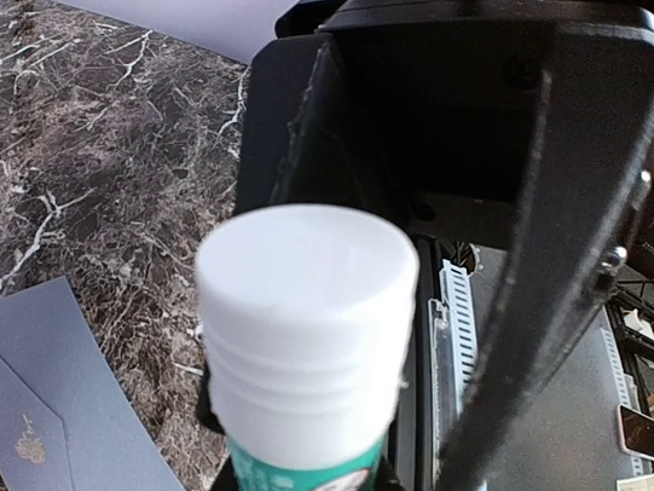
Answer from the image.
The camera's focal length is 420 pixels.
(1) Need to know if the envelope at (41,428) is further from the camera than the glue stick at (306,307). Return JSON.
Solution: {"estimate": true}
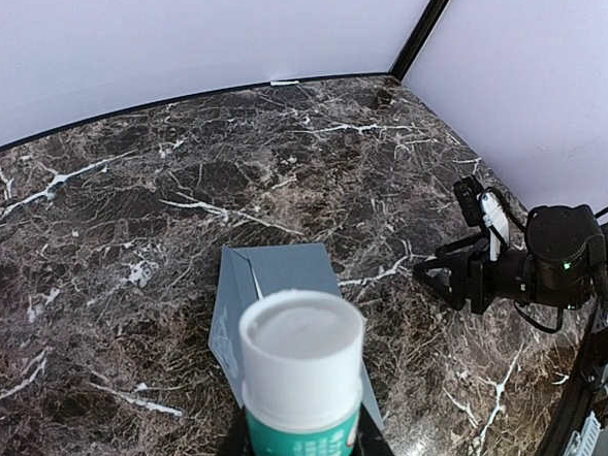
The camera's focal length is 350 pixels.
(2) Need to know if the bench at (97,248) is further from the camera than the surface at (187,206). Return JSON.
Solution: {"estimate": false}
